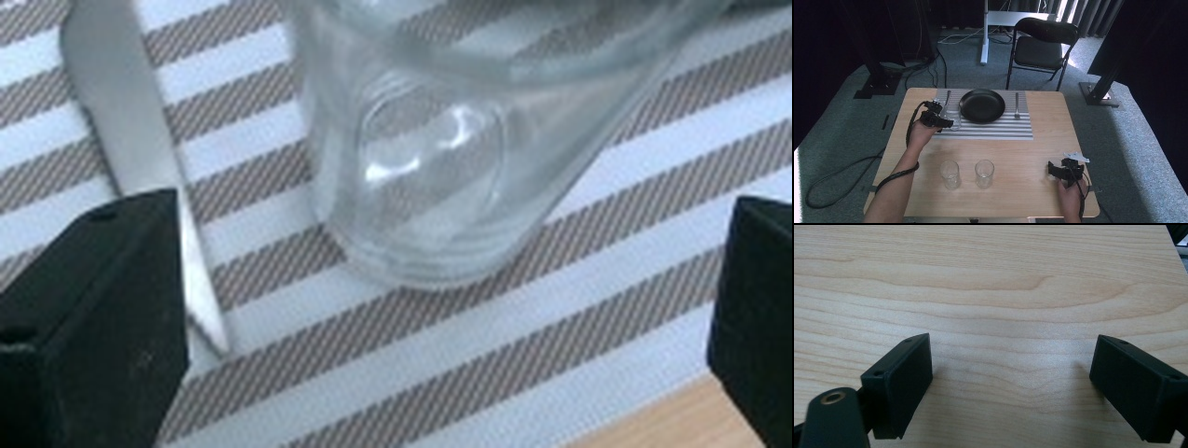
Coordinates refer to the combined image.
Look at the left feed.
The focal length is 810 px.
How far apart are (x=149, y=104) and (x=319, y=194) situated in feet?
0.168

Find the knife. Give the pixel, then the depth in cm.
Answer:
[120,94], 20.3 cm

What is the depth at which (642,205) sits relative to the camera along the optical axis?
20.3cm

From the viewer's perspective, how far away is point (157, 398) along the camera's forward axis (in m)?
0.091

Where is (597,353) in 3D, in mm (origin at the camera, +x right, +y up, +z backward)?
(48, -31, -191)

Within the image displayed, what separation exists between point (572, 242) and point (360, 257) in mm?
53

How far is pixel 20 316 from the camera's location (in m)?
0.072

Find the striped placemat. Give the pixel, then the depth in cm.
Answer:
(778, 127), 21.1 cm

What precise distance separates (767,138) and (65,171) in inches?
7.09

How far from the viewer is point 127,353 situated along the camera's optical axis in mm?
83

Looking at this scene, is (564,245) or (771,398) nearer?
(771,398)

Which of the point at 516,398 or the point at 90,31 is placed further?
the point at 90,31

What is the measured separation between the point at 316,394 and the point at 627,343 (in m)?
0.075

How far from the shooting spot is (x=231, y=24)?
0.701 feet

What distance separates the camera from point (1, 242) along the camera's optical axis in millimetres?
193

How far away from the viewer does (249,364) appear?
18.7 cm

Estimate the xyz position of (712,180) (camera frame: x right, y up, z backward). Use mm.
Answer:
(81, 11, -206)

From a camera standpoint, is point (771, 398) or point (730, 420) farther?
point (730, 420)

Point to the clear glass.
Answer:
[501,17]

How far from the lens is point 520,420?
0.186 m
